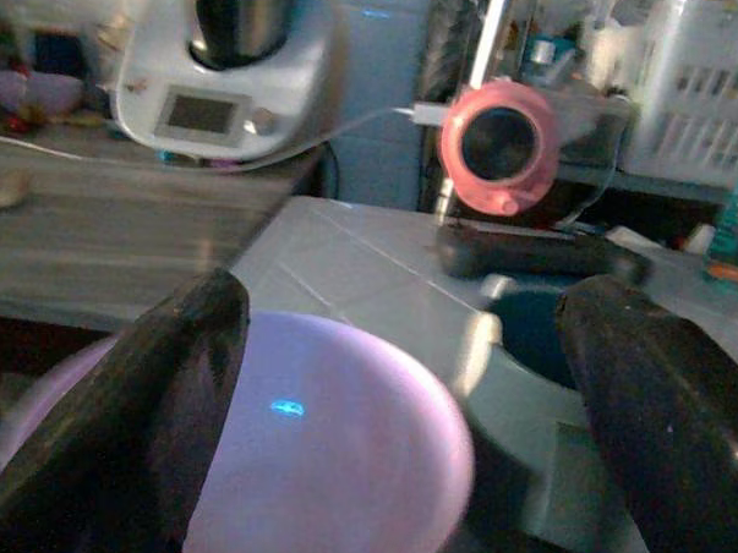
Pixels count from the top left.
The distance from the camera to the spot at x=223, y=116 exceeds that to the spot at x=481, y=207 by 10 cm.
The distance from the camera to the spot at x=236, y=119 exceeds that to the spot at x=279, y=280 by 25 cm.
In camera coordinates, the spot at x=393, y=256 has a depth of 47 cm.
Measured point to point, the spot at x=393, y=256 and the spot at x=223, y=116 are 35 cm apart.
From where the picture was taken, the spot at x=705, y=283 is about 49 cm away.
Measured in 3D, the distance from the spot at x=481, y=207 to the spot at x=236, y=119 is 34 cm.
